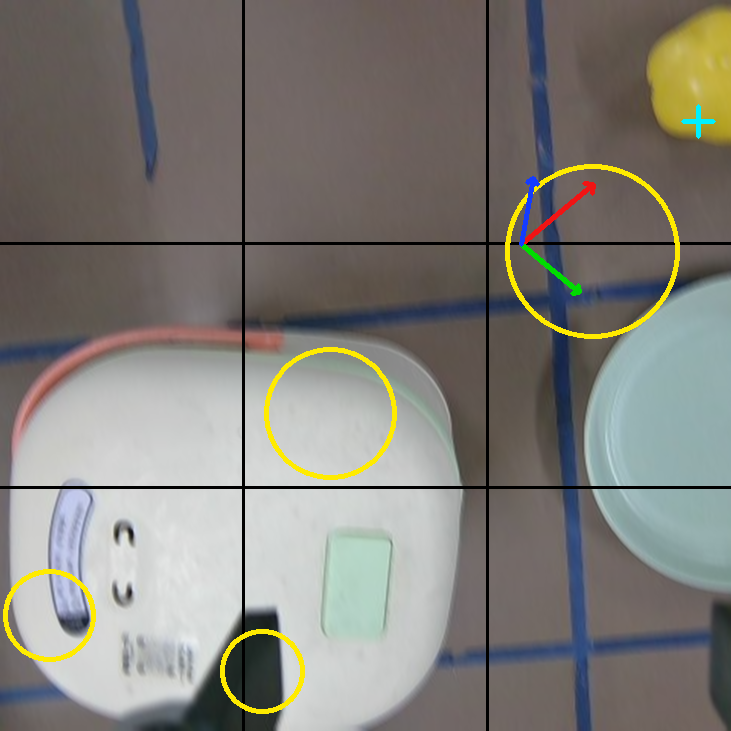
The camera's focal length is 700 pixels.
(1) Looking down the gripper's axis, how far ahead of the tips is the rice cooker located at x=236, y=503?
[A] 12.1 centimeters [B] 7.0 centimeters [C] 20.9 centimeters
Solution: A
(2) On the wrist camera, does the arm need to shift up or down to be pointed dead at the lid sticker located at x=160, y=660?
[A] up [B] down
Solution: B
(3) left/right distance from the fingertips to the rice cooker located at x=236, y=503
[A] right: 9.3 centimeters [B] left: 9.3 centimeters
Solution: B
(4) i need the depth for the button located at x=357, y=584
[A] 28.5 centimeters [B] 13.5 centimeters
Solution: A
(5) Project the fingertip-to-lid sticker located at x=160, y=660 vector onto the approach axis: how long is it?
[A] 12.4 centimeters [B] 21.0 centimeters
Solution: A
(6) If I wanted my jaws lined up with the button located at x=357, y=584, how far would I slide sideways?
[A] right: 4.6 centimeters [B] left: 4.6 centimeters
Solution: B
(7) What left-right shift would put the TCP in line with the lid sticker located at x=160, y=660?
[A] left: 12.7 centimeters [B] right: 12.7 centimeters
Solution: A
